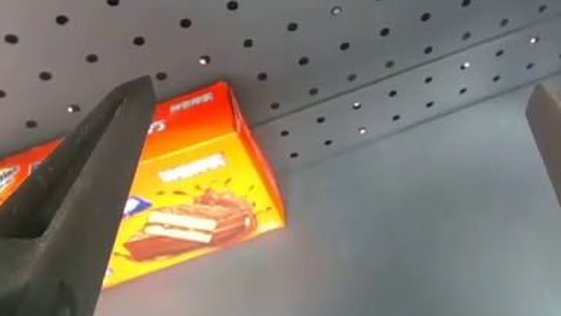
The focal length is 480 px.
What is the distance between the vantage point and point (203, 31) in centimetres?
24.0

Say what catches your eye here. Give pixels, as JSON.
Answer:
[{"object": "orange box", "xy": [134, 200]}]

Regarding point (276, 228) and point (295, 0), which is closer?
point (295, 0)

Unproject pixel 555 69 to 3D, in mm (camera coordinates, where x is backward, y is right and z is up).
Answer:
(-329, 197, 63)

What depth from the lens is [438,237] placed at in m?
0.288

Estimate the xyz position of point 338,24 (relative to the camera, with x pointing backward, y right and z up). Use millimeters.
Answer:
(-257, 32, 73)

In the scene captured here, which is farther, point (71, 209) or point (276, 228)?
point (276, 228)

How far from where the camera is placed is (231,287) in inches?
11.90

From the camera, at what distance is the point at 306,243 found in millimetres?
307

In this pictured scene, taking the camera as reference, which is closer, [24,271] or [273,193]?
[24,271]

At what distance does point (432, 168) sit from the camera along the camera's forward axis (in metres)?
0.315

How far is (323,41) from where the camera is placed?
263 mm

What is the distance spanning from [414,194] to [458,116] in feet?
0.231

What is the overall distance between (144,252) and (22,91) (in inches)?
4.60

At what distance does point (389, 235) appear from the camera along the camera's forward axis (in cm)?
29.6

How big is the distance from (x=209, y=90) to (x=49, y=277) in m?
0.188

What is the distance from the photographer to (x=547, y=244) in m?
0.269

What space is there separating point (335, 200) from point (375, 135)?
5.5 centimetres
